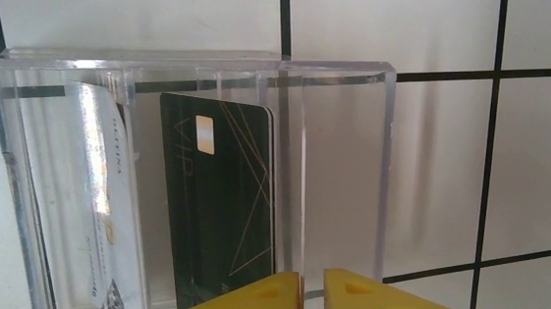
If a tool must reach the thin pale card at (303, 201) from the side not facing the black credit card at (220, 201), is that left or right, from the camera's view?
Right
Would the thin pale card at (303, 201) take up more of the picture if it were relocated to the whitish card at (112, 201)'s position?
Yes
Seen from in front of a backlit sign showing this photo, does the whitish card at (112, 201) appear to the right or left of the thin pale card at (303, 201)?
Left
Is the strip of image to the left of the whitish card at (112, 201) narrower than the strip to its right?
Yes
